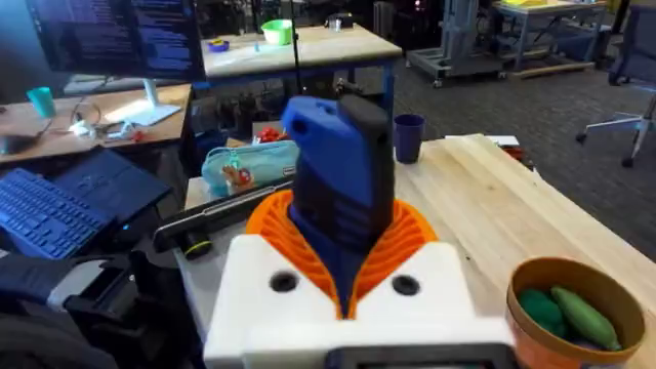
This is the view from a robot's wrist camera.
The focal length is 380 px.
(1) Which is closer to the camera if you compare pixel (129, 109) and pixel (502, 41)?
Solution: pixel (129, 109)
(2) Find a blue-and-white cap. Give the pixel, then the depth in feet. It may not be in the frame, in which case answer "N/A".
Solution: N/A
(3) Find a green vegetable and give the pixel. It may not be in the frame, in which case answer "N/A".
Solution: (569, 314)
